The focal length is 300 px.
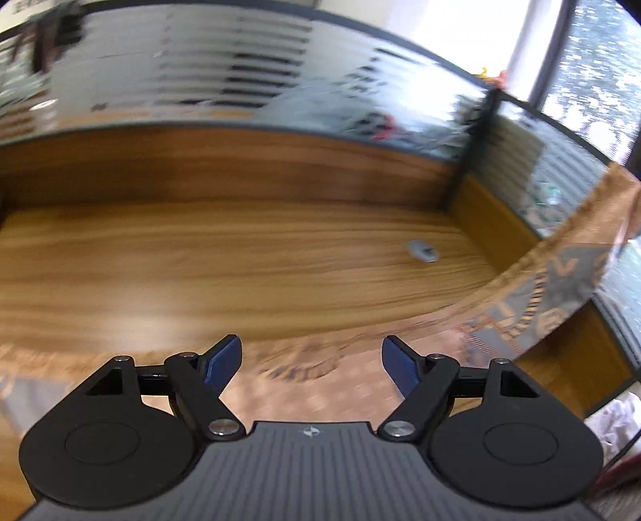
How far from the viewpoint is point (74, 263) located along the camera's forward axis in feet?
1.064

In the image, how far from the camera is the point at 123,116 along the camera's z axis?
14.37 inches

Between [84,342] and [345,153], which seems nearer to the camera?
[84,342]

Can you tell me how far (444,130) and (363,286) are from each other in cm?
41.9

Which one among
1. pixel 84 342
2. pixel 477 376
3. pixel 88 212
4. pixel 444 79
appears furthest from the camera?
pixel 444 79

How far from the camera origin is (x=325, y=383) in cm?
30.2

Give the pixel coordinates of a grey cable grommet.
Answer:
[421, 251]

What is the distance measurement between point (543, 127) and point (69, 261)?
891mm

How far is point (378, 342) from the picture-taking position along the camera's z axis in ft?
1.183

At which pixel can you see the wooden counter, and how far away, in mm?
(240, 264), 413 mm

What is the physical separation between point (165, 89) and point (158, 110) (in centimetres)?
3.6

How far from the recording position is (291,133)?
48.6cm

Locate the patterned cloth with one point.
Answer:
(552, 289)

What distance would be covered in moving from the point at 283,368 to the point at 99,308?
238 millimetres

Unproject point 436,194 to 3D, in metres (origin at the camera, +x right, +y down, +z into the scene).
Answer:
(0.304, -0.179, 0.688)

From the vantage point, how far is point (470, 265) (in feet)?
1.880

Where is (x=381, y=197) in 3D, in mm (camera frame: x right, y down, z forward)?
(149, -153, 644)

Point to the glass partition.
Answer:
[561, 180]

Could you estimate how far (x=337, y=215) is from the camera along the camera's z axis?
574 millimetres

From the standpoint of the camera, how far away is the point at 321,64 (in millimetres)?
421

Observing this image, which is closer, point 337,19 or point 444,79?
point 337,19
